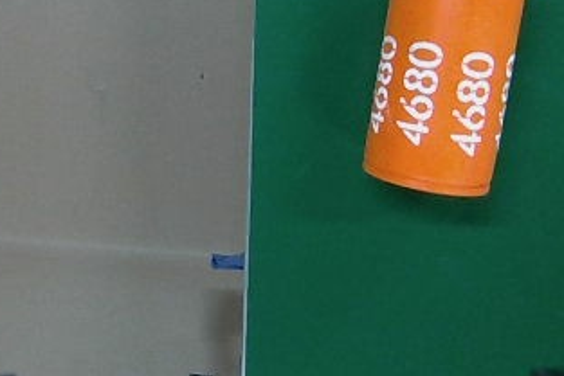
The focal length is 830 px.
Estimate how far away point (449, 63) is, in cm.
29.0
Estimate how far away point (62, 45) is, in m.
0.41
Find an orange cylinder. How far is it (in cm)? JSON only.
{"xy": [458, 2], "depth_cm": 28.7}
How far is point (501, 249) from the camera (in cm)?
32.2
